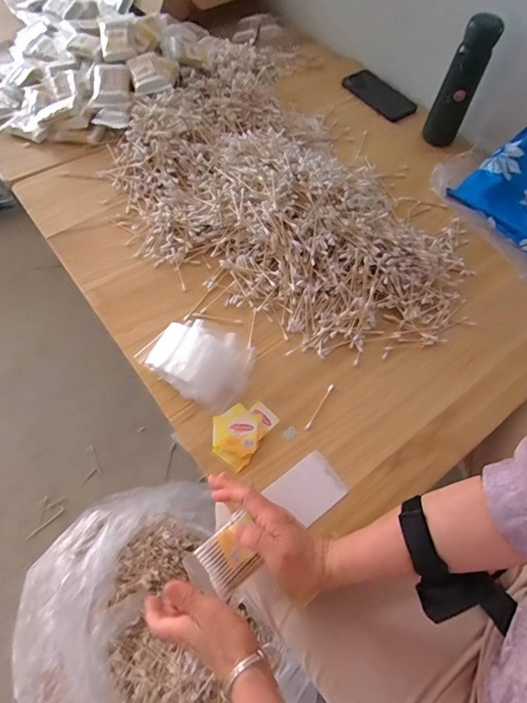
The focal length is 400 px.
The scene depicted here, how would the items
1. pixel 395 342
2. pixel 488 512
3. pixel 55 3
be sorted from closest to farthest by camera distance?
1. pixel 488 512
2. pixel 395 342
3. pixel 55 3

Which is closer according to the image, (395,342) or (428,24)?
(395,342)

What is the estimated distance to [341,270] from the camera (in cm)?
55.8

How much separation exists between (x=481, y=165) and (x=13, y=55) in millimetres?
883

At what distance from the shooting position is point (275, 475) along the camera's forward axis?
47.3 cm

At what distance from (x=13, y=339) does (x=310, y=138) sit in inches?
35.98

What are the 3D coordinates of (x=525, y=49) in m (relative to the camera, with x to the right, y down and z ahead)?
(0.311, -0.356, 0.477)

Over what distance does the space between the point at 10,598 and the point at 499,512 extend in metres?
0.93

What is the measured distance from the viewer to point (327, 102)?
742 millimetres

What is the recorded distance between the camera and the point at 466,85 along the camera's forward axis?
0.56 meters

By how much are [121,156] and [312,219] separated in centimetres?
34.3

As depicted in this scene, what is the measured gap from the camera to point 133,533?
75.3cm

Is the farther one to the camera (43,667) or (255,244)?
(43,667)

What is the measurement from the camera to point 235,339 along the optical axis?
1.757ft

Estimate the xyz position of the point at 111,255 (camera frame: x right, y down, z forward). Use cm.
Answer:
(-22.5, -14.2, 60.7)

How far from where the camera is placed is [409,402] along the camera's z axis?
514 mm

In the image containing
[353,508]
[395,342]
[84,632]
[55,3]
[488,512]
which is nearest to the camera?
[488,512]

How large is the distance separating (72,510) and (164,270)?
0.60m

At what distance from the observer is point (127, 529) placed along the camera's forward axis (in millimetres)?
755

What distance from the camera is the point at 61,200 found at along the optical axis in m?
0.65

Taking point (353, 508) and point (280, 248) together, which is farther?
point (280, 248)

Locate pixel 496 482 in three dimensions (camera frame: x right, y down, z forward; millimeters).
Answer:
(185, 104, 313)

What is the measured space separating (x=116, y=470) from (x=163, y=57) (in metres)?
0.81
